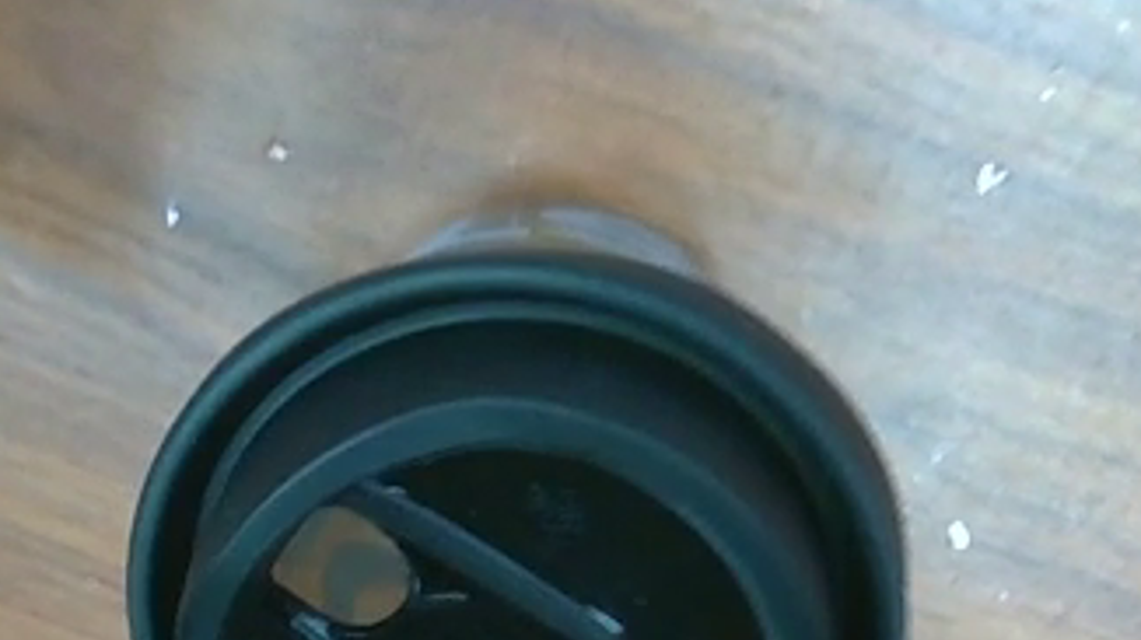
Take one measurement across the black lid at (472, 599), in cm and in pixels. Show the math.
True span: about 8.5 cm
Edge pixels: (131, 599), (901, 599)
Span in pixels = 901 - 131 = 770 px
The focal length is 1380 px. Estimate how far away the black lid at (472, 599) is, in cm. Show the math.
Distance = focal length * true span / span in pixels = 1380 * 8.5 / 770 = 15.2 cm
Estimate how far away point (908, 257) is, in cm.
23.0
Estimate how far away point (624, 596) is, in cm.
14.3
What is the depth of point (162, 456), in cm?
15.3
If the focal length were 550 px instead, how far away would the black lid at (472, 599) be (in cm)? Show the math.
Distance = focal length * true span / span in pixels = 550 * 8.5 / 770 = 6.1 cm
